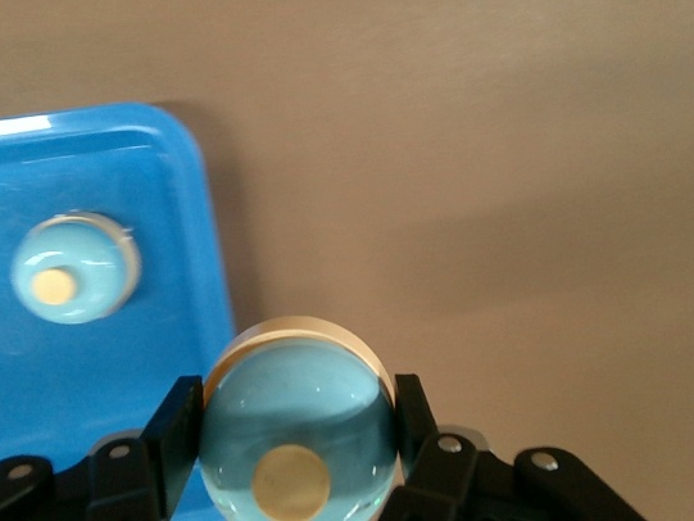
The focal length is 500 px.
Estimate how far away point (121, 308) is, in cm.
30.3
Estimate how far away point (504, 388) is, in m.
0.34
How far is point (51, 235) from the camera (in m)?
0.26
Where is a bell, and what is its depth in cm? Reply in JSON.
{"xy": [299, 424], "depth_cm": 12.5}
